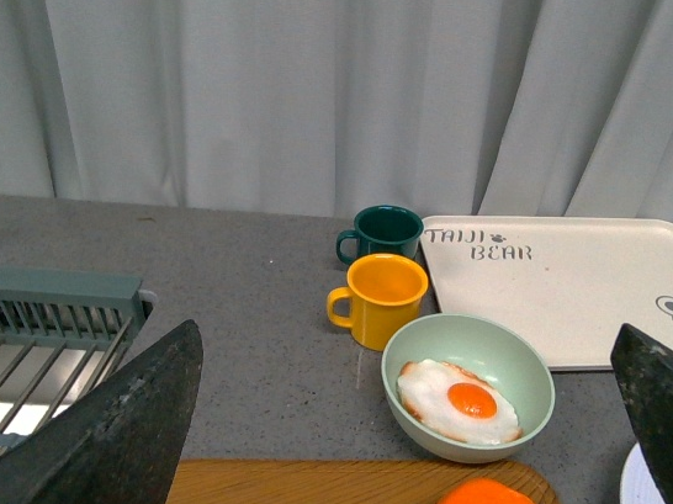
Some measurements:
Measured from the camera, the farther of point [411, 196] and the dish rack @ [38, 329] is point [411, 196].
Point [630, 256] sits 24.5 inches from the camera.
Relative to the camera, point [203, 106] sits at a depth of 24.2 inches.
Between point [116, 341] and point [38, 218], the lens is nearest to point [116, 341].
Measured in 3D, the distance from point [411, 196] to the dish rack @ [38, 329] is 18.9 inches.
From the viewpoint of this photo, point [73, 75] is 23.2 inches away.
From where the picture was taken, point [445, 232] is about 25.9 inches away.
